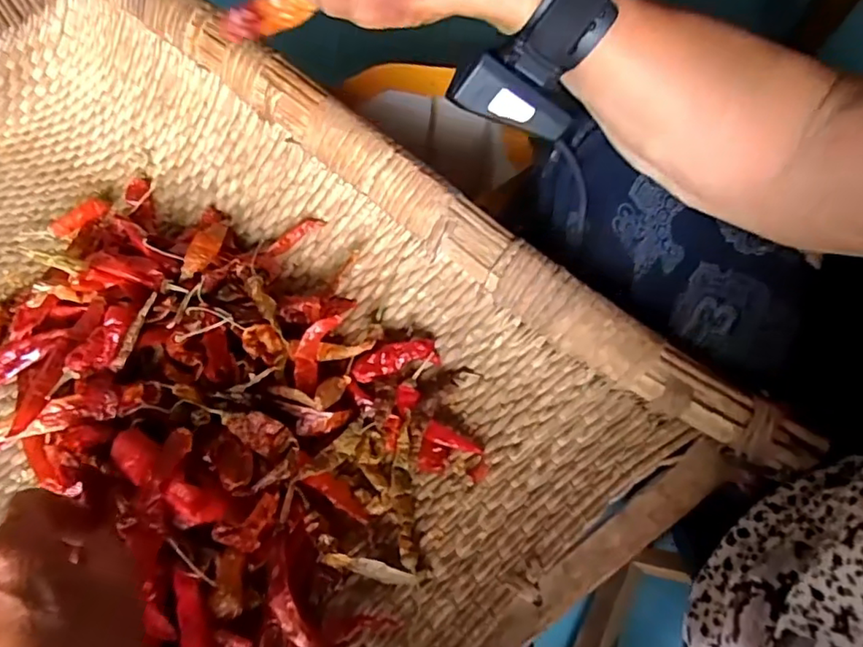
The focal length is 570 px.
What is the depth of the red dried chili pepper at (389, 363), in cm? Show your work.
Opposite edges: (350, 372), (436, 348)
Real size ≈ 5.9 cm
Apparent size = √((436 - 350)² + (372 - 348)²) = 89 px
Distance from the camera = focal length × real size / apparent size = 570 × 5.9 / 89 = 37.8 cm
